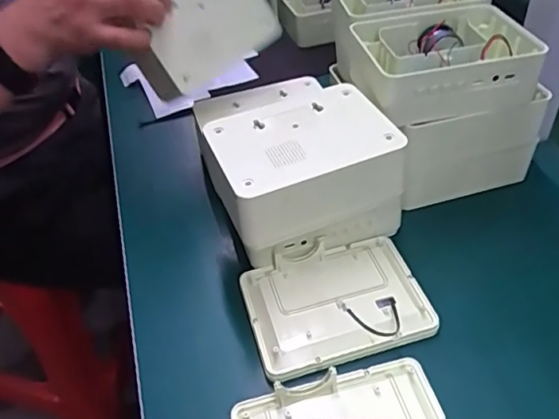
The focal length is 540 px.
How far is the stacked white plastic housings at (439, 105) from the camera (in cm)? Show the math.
Edges: (449, 9), (449, 200)
Real size ≈ 17.9 cm
Apparent size = 200 - 9 = 191 px
Depth = focal length × real size / apparent size = 540 × 17.9 / 191 = 50.6 cm
